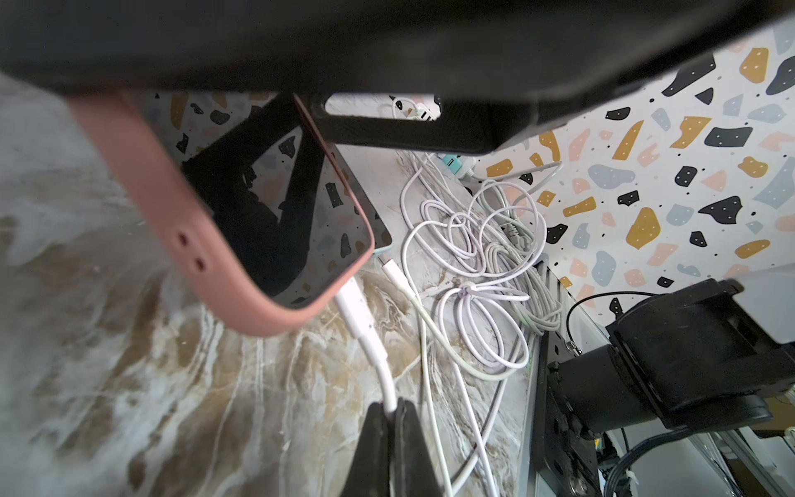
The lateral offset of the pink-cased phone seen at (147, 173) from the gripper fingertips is 3.8 cm to the left.
